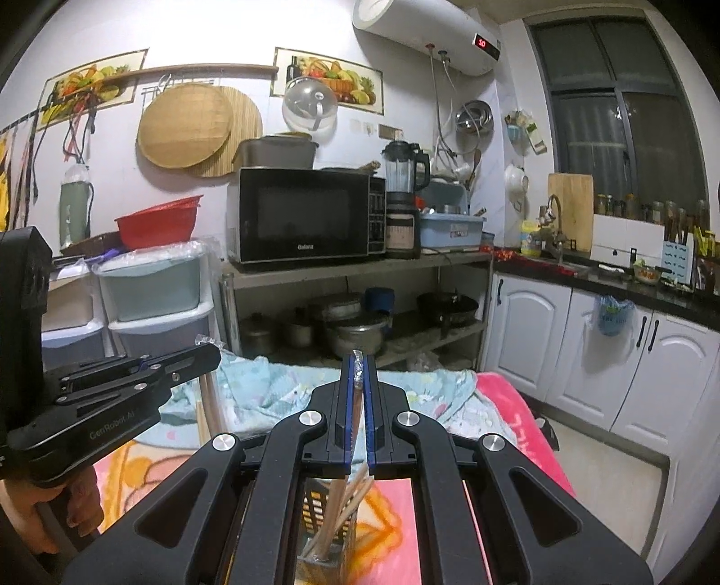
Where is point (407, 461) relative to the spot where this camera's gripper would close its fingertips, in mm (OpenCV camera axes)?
(13, 9, -64)

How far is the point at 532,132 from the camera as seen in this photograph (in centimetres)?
133.0

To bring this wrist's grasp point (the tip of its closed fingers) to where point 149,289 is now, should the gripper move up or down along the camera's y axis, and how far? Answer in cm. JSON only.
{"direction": "up", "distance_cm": 5.3}

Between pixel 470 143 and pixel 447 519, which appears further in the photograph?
pixel 470 143

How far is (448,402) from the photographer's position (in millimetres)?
481

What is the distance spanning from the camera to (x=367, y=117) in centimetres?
115.5

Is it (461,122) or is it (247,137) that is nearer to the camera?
(247,137)

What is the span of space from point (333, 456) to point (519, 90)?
7.322ft

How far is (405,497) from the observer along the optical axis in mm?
298

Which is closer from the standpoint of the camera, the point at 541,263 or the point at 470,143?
the point at 541,263

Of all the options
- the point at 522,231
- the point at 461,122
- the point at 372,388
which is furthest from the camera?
the point at 522,231

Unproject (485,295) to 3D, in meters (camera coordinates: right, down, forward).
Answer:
(0.659, 0.001, 1.317)

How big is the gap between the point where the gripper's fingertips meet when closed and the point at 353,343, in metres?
0.817

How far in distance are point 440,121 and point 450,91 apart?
28.4cm

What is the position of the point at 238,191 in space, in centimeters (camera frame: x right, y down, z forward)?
(-31.1, -27.2, 64.0)

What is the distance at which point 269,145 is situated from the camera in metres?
0.648

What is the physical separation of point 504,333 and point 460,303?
0.286m

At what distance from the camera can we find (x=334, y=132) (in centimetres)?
109.5

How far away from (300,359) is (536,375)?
1109 mm

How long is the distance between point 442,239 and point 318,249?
594 millimetres

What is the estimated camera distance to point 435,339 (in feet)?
3.787

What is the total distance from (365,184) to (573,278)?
939 mm

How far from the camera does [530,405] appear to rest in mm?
1142

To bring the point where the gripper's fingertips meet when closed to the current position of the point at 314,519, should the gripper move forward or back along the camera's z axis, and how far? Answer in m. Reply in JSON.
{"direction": "forward", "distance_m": 0.088}

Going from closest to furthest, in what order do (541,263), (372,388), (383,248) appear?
(372,388) → (383,248) → (541,263)

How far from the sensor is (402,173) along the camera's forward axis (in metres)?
0.946

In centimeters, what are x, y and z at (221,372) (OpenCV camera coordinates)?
(-29.0, 16.6, 52.6)
